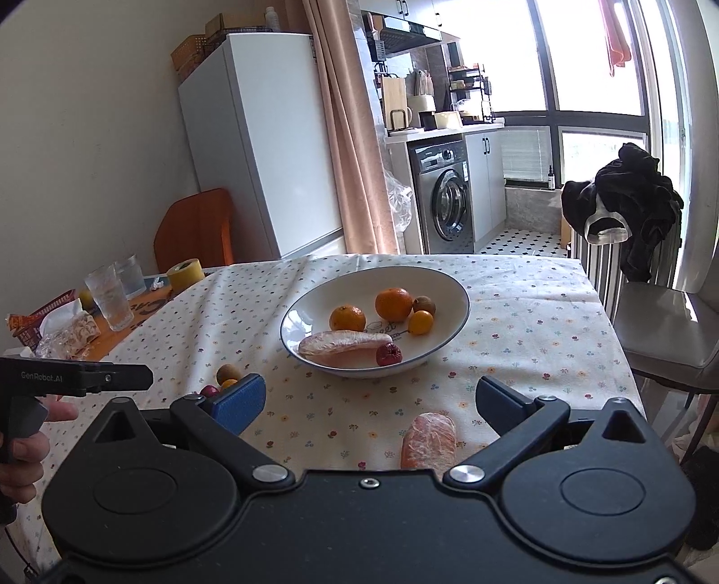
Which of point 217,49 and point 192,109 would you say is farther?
point 192,109

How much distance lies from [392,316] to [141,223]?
1.363 m

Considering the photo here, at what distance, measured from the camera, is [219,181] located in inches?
48.26

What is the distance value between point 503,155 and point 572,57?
1108 mm

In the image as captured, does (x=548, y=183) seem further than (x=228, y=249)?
Yes

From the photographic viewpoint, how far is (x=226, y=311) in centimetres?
51.8

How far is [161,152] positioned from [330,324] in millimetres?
1385

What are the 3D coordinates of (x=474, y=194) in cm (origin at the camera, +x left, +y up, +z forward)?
(-73.0, 70.9, 217.5)

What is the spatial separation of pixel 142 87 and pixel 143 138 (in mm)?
254

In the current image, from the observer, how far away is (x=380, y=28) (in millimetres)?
1397

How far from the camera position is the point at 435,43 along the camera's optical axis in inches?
75.23

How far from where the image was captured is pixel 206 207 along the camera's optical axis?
3.967 ft

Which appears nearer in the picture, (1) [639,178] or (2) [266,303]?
(2) [266,303]

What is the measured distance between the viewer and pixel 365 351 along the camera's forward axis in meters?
0.334

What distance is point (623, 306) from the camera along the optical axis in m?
0.801

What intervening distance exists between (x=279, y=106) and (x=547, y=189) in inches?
88.35

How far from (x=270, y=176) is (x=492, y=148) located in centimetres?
192.2

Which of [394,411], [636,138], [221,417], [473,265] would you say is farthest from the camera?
[636,138]

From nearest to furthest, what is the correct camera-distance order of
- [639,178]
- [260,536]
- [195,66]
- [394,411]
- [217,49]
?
[260,536] < [394,411] < [639,178] < [217,49] < [195,66]

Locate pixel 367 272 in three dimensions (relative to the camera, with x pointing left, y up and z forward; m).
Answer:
(0.002, 0.033, 0.454)

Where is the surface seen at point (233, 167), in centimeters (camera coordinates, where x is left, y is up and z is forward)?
(50.7, 48.1, 111.7)

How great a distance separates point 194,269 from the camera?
2.125ft

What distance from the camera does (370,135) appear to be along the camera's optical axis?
1290 mm
